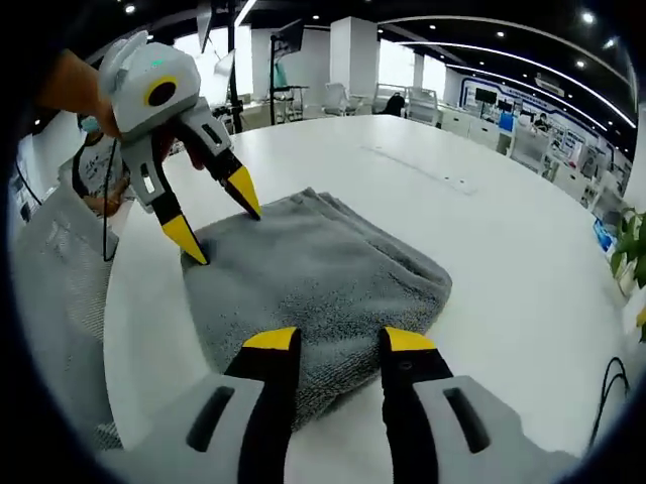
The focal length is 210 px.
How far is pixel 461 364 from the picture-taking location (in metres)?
0.119

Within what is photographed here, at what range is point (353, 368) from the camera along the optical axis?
10.0 cm

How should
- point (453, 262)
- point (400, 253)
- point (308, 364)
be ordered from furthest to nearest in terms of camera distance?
1. point (453, 262)
2. point (400, 253)
3. point (308, 364)

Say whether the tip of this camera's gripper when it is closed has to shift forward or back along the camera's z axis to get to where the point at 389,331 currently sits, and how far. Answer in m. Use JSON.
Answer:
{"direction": "back", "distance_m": 0.023}

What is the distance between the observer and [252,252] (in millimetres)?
169

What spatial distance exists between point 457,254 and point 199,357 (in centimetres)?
26.9

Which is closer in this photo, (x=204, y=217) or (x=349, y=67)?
(x=204, y=217)

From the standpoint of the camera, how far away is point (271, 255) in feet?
0.548

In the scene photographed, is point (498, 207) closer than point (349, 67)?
Yes

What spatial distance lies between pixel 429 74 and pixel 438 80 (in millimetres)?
402

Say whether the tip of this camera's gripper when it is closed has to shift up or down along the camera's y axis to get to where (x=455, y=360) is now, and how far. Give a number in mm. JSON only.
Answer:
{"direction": "down", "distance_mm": 40}

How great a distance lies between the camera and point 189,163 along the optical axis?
1.524 ft

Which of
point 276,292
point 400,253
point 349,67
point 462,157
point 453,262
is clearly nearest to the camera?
point 276,292

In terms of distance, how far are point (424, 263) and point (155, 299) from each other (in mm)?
260

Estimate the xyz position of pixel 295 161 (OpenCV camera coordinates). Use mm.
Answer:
(-79, -149, 410)

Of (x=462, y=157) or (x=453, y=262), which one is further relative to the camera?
(x=462, y=157)

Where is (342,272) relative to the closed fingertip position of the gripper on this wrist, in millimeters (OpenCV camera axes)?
(-5, -29, 24)

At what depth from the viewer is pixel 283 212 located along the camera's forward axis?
21.1 centimetres

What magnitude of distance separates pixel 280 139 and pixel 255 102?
2.459m

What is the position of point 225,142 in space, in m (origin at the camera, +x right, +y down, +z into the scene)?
(-0.100, -0.085, 0.165)

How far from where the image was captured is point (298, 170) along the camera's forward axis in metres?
0.374

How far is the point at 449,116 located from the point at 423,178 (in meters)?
2.569

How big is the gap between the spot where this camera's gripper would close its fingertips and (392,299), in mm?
30

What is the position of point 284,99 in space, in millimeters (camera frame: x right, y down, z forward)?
(-571, -1547, 2020)

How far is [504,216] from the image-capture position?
275mm

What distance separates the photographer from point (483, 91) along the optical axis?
3341 mm

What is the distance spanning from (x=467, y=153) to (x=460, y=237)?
48.9cm
